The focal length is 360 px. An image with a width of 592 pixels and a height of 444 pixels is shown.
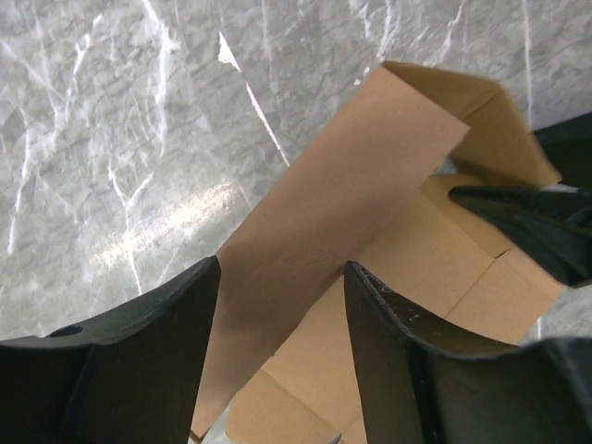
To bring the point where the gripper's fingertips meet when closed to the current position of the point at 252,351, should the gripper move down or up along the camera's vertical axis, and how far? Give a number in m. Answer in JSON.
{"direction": "down", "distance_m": 0.037}

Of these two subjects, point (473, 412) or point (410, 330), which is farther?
point (410, 330)

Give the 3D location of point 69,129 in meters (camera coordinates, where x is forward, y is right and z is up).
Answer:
(0.237, -0.149, 0.063)

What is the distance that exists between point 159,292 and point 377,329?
2.43 inches

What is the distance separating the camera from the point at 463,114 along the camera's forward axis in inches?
6.88

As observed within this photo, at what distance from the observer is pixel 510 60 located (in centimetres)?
25.4

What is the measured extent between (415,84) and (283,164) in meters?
0.108

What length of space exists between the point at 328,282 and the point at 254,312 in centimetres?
3.4

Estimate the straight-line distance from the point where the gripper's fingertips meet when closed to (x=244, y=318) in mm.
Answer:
28

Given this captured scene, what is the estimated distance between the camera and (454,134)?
14.9 centimetres

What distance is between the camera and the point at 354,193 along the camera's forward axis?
0.501ft

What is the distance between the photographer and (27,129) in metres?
0.235

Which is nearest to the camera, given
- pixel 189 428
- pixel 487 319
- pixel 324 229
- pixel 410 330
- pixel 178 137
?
pixel 410 330

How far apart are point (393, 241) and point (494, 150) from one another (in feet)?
0.309

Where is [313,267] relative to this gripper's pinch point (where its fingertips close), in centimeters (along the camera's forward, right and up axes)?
(0.4, 1.4, -0.1)

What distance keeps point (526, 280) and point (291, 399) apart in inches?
7.63

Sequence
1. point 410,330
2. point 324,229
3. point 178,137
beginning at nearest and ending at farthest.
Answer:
point 410,330, point 324,229, point 178,137

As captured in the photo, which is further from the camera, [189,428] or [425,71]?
[425,71]

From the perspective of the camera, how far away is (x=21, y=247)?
0.789ft

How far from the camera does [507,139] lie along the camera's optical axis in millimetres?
174

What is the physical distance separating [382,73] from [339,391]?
0.710 ft

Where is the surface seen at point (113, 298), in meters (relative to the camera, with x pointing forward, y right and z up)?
(0.247, -0.125, -0.051)

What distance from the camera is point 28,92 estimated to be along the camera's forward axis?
234mm

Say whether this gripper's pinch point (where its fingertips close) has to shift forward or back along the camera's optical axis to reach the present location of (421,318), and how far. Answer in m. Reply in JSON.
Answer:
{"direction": "back", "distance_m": 0.063}

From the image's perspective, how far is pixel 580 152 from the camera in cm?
17.2

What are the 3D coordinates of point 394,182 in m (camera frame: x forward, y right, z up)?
(0.151, 0.042, 0.017)
